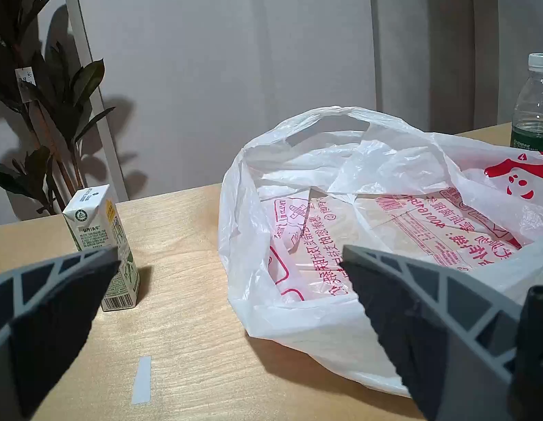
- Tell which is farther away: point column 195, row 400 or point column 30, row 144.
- point column 30, row 144
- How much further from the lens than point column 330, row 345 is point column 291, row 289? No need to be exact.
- 9cm
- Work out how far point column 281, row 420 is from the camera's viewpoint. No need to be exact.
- 23cm
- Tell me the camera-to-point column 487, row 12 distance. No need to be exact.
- 162cm
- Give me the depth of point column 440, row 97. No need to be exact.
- 190cm
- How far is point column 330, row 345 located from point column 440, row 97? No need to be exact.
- 206cm
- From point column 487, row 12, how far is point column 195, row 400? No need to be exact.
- 222cm
